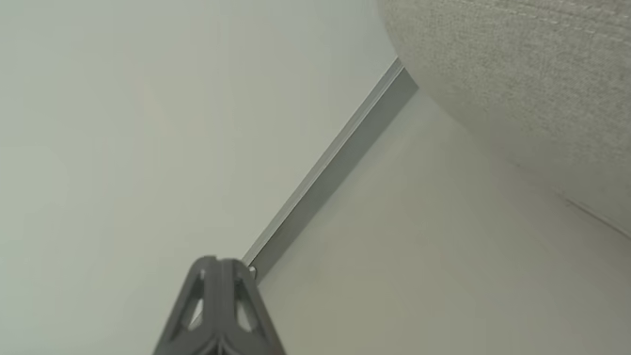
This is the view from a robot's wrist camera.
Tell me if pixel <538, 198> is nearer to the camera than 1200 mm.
yes
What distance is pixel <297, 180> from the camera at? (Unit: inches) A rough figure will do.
Around 30 in.
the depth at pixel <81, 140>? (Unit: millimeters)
Approximately 605 mm.
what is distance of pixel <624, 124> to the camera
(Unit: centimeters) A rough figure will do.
Roughly 23 cm.
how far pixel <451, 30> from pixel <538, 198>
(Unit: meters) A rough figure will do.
Approximately 0.32 m.
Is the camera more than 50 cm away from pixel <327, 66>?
yes
